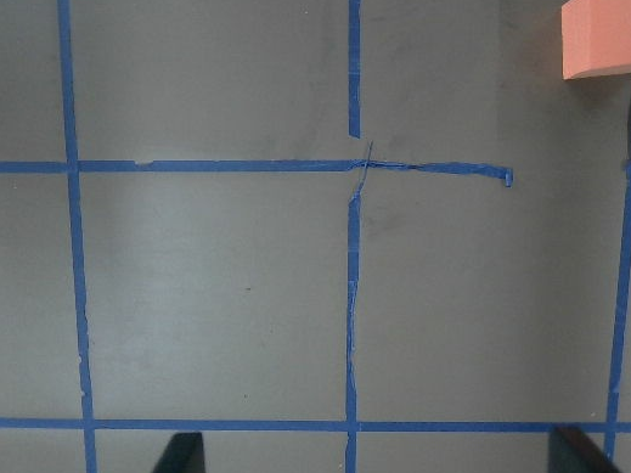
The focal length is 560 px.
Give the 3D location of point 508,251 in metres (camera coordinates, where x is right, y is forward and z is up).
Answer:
(0.169, 0.491, -0.013)

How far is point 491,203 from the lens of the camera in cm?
48.6

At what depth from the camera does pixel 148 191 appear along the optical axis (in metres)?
0.498

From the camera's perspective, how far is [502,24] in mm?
466

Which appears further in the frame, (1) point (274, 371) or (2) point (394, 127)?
(1) point (274, 371)

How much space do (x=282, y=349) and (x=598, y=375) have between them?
28.6 centimetres

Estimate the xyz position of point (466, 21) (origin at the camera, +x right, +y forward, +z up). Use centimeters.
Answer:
(12.5, 46.7, 17.9)

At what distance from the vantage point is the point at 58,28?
19.03 inches

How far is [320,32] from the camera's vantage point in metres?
0.473

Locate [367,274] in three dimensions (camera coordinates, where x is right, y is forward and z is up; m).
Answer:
(0.046, 0.499, -0.033)

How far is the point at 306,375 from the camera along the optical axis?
0.514 meters

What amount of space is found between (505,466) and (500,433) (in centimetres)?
3.3

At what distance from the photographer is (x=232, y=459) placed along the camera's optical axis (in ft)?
1.727

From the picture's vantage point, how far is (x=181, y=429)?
1.725ft

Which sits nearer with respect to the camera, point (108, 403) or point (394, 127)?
point (394, 127)

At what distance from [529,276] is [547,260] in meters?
0.021

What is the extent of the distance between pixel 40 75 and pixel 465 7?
364mm

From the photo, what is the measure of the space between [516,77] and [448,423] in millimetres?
312

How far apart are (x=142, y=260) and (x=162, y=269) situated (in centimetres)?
1.9

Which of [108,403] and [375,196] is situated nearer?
[375,196]

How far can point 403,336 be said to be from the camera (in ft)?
1.658
